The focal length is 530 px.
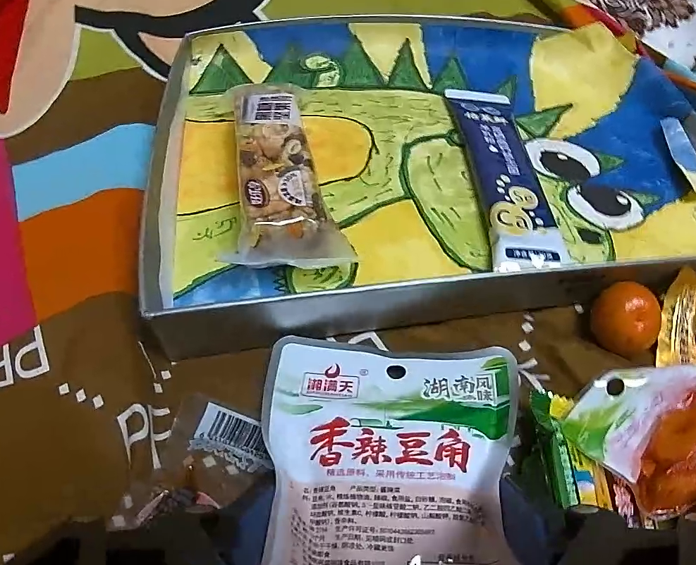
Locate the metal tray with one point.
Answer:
[360,313]

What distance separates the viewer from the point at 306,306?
0.20 m

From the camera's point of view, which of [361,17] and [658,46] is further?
[658,46]

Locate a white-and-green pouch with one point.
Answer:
(388, 472)

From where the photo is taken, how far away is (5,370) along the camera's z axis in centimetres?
18.1

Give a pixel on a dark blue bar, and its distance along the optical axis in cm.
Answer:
(512, 179), 27.4 cm

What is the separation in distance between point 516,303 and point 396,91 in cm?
19.4

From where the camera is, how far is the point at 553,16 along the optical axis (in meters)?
0.42

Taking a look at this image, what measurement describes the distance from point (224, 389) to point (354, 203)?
124mm

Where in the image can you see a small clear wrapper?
[219, 444]

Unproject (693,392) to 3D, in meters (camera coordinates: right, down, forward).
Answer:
(0.142, 0.041, 0.178)

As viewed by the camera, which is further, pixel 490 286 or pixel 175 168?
pixel 175 168

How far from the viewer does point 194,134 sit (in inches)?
12.11

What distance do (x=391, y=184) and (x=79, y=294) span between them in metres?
0.17

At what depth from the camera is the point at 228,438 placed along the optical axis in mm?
175

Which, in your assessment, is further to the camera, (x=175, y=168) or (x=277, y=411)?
(x=175, y=168)

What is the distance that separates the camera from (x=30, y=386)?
17.8 centimetres

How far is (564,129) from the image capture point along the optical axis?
0.33 metres

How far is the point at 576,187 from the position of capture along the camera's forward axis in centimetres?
29.2

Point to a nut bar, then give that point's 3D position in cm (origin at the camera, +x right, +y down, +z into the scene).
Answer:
[279, 176], at (-3.2, -5.0, 24.1)

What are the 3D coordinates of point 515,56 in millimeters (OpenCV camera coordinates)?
(129, -188, 380)

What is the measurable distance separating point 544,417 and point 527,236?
106 millimetres
